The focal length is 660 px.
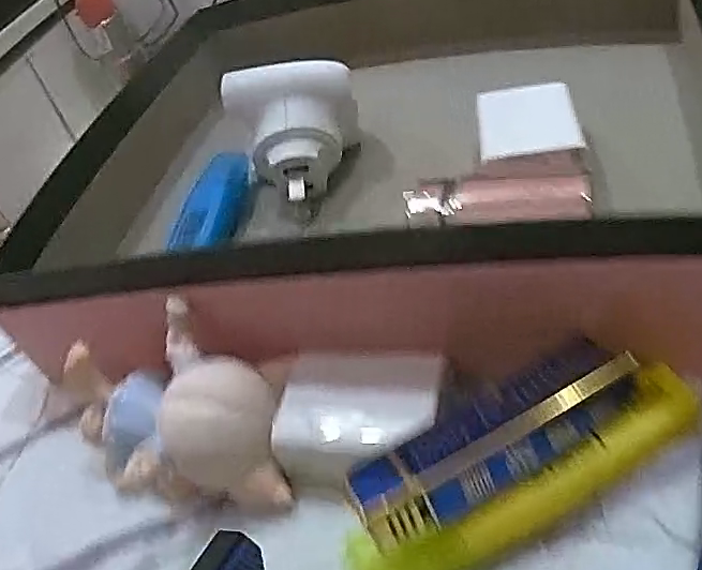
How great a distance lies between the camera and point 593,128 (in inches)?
10.63

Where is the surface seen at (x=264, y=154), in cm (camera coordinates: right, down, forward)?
(-3.8, -5.5, 27.7)

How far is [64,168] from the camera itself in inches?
11.37

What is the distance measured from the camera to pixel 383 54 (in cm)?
37.1

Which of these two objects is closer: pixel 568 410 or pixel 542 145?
pixel 568 410

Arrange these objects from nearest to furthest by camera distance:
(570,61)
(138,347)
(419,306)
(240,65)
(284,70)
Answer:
(419,306)
(138,347)
(284,70)
(570,61)
(240,65)

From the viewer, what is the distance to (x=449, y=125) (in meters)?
0.30

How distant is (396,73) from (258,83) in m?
0.11

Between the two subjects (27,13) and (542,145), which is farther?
(27,13)

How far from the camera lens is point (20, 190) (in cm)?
105.0

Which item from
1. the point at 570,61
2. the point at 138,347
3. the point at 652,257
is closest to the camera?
the point at 652,257

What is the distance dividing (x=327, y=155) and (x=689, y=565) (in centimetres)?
21.1

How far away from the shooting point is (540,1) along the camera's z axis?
12.88 inches

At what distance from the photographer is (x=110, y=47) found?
45.02 inches

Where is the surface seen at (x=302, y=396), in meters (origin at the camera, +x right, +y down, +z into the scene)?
(-0.015, 0.033, 0.194)

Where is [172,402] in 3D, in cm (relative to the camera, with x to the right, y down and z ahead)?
(-5.4, 3.3, 19.1)

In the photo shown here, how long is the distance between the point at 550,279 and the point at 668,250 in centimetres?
3.1

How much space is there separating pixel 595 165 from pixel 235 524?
7.49 inches

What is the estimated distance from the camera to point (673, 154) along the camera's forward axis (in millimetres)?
243

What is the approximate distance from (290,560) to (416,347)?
7.2 centimetres

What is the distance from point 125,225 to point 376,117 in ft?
0.45

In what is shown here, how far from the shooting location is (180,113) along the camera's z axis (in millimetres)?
370

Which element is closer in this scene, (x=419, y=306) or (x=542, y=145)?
(x=419, y=306)
